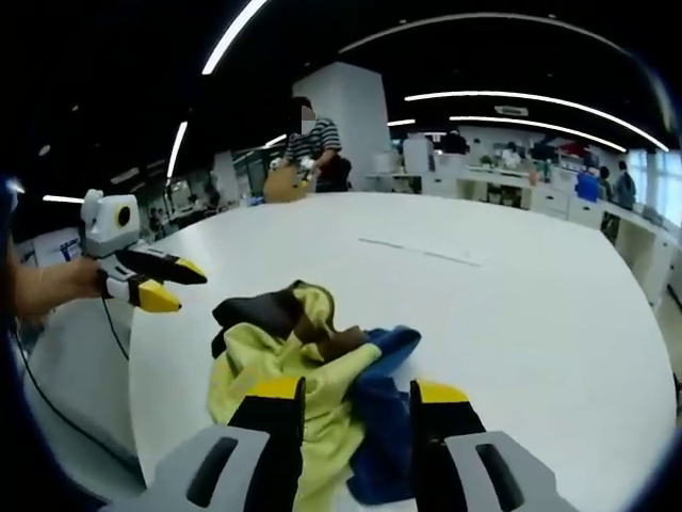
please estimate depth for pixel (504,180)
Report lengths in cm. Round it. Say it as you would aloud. one hundred seventy-four centimetres
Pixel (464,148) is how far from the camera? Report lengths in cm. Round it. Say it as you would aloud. three hundred twenty-six centimetres
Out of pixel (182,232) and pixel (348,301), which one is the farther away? pixel (182,232)
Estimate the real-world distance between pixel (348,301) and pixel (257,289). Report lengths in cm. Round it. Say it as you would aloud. eighteen centimetres
